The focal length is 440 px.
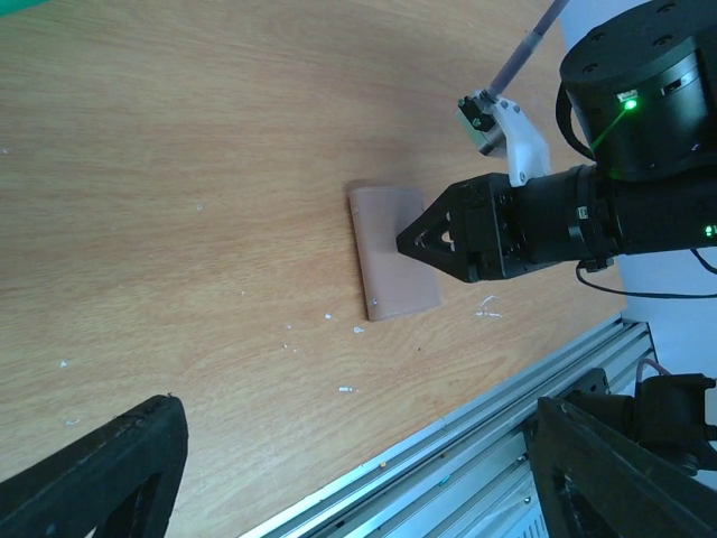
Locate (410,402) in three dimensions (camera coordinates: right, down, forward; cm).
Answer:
(4.6, 11.4, 36.3)

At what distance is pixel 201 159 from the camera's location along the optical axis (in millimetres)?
282

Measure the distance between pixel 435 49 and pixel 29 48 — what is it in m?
0.369

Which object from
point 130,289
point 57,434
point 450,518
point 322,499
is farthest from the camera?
point 450,518

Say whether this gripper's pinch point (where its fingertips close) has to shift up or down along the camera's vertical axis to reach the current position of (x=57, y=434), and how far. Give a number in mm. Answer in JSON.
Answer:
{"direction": "down", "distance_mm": 49}

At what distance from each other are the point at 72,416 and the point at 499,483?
366 millimetres

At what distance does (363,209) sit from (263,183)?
85 mm

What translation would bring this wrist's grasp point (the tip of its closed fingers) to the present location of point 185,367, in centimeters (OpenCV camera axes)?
(-10.0, 2.6, 16.1)

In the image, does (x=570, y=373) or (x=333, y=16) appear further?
(x=570, y=373)

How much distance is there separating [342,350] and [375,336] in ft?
0.114

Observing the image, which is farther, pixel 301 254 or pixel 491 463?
pixel 491 463

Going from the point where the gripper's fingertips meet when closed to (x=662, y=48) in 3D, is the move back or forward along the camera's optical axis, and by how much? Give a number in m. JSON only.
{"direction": "forward", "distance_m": 0.074}

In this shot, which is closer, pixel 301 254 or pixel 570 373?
pixel 301 254

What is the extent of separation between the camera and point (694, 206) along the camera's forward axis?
0.684ft

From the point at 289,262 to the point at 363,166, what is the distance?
0.115m

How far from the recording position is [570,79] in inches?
7.62

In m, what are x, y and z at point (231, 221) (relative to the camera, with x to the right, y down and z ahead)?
(-0.082, -0.029, 0.289)

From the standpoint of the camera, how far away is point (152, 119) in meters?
0.267

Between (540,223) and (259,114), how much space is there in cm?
20.6

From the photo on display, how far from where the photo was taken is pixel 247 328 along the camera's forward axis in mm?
284

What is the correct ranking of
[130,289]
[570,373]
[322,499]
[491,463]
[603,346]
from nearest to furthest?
[130,289] < [322,499] < [491,463] < [570,373] < [603,346]

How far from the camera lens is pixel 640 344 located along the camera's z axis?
68.3cm

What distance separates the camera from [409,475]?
13.89 inches

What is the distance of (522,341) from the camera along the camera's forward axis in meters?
0.481

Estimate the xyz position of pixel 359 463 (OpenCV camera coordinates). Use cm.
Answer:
(0.3, 14.6, 32.2)

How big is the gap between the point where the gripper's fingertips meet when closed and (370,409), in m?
0.252

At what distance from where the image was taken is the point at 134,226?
25.1 centimetres
